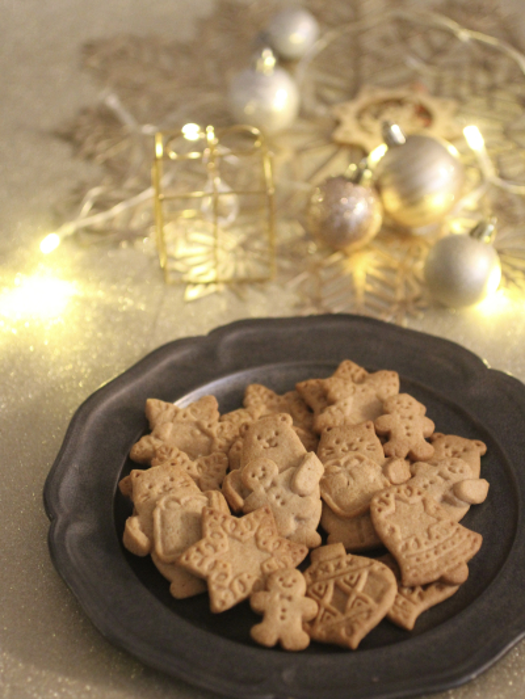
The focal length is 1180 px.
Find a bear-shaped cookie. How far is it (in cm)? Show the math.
Pixel: (286, 496)
Edge pixels: (252, 460), (320, 542)
Apparent span = √((320 − 252)² + (542 − 460)²) = 107 px
Actual span ≈ 4.9 cm
Distance = focal length × actual span ÷ apparent span = 1180 × 4.9 ÷ 107 = 54.0 cm
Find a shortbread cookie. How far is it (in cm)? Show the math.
Pixel: (239, 555)
Edge pixels: (190, 572), (305, 546)
Apparent span = √((305 − 190)² + (572 − 546)²) = 118 px
Actual span ≈ 5.2 cm
Distance = focal length × actual span ÷ apparent span = 1180 × 5.2 ÷ 118 = 52.0 cm
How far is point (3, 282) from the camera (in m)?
0.75
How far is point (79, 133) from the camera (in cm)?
87.4
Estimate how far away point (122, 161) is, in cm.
84.5
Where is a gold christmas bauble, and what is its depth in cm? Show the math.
Pixel: (418, 179)
Edge pixels: (415, 134), (421, 226)
Apparent span = √((421 − 415)² + (226 − 134)²) = 92 px
Actual span ≈ 5.7 cm
Distance = focal length × actual span ÷ apparent span = 1180 × 5.7 ÷ 92 = 73.1 cm
